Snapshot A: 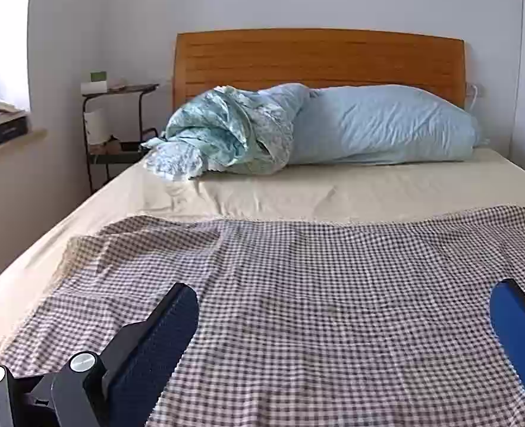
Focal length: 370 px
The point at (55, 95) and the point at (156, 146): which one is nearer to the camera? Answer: the point at (156, 146)
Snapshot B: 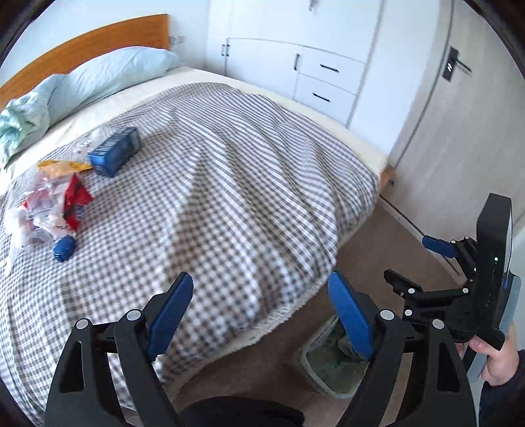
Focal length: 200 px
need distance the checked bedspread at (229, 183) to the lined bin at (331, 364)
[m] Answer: 0.66 m
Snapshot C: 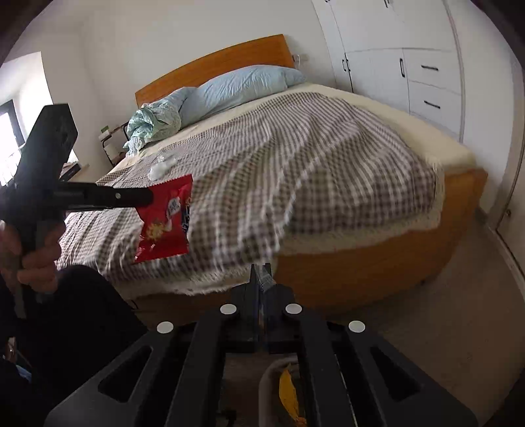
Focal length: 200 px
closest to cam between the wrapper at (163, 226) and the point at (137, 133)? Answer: the wrapper at (163, 226)
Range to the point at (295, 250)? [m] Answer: 0.29 m
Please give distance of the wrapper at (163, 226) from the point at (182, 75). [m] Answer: 2.25 m
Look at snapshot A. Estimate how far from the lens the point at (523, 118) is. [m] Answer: 1.87 m
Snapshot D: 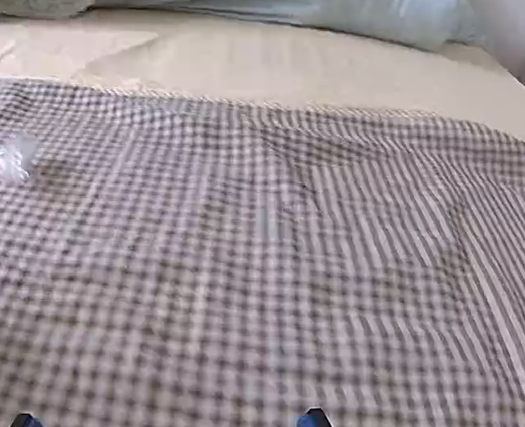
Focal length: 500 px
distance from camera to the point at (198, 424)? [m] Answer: 0.26 m
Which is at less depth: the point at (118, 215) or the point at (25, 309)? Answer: the point at (25, 309)
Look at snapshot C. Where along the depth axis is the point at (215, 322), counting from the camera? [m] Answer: 0.07 m
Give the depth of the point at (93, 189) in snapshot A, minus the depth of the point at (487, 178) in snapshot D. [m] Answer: 1.54 m
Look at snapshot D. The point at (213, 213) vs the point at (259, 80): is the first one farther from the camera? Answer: no
